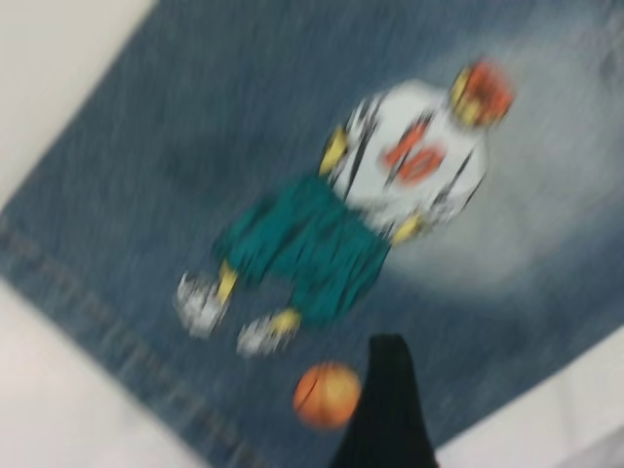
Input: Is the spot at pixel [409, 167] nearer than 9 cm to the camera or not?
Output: No.
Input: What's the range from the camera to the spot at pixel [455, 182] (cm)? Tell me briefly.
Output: The camera is 21.4 cm from the spot at pixel [455, 182].
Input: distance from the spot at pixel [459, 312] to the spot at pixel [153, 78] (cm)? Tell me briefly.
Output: Looks like 13.5 cm.
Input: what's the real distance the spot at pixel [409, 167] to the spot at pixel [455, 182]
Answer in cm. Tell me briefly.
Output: Just about 1.8 cm.
